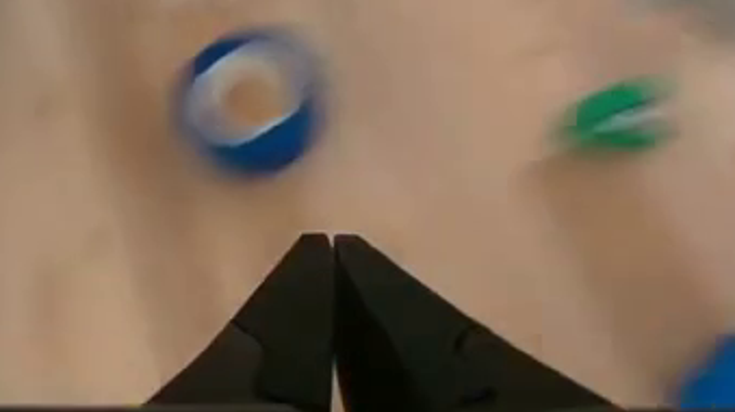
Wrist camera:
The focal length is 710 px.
What's the minimum gripper opening that fits around the blue tape roll at pixel (256, 148)? [millimeters] Reply in plain English. 62 millimeters or so.
